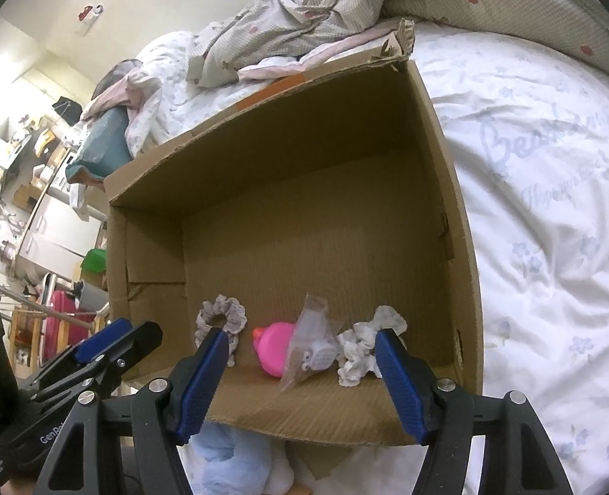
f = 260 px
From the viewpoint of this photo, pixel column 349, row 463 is 0.155 meters away.
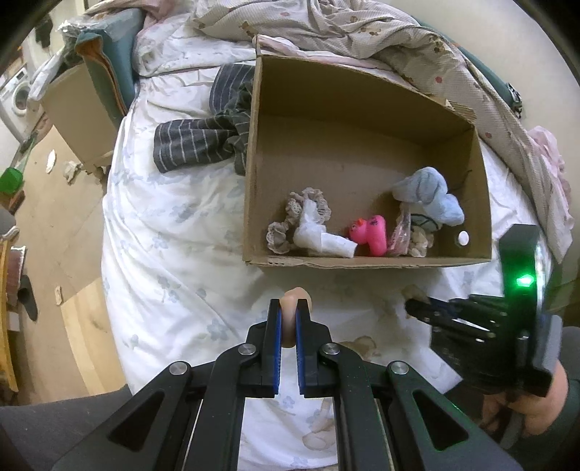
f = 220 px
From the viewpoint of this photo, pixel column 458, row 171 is 0.234 meters away.
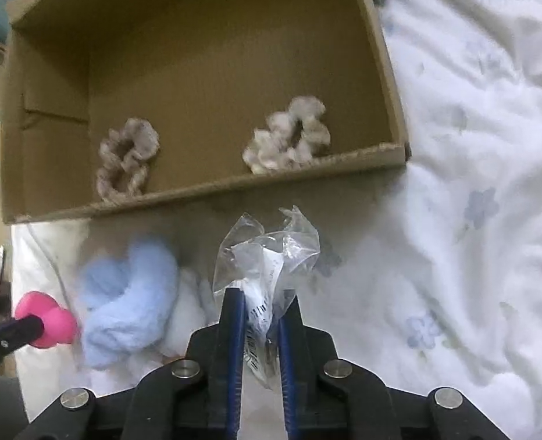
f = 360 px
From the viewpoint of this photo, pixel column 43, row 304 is 0.225 meters away.
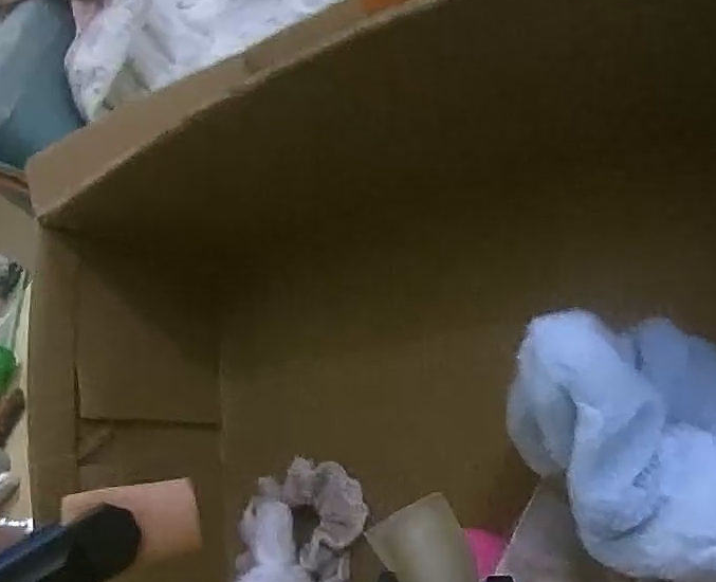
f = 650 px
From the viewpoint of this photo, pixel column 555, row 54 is 0.163 meters away.
